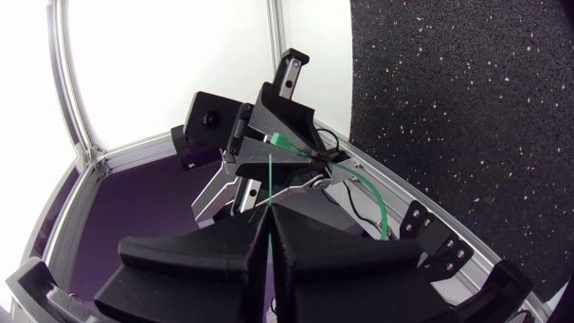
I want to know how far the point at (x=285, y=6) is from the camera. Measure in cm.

56.8cm

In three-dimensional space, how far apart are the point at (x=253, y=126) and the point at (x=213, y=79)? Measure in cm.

61.1cm

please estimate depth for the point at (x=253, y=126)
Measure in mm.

154mm

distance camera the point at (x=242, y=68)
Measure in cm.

68.9cm

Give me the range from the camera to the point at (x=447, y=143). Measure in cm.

26.8cm

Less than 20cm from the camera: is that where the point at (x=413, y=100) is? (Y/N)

N

